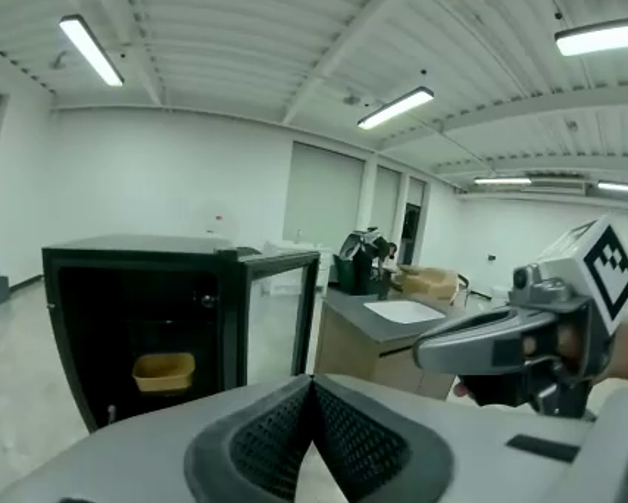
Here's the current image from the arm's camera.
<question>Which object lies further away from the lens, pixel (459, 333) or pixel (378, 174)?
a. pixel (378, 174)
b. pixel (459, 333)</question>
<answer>a.</answer>
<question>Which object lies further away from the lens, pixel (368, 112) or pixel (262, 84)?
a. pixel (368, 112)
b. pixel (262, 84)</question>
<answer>a.</answer>
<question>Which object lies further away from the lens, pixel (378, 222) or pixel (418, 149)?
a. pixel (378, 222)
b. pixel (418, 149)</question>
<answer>a.</answer>
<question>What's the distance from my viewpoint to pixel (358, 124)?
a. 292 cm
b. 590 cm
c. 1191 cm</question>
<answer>a.</answer>
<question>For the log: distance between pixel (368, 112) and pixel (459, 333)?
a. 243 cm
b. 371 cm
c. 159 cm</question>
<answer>b.</answer>
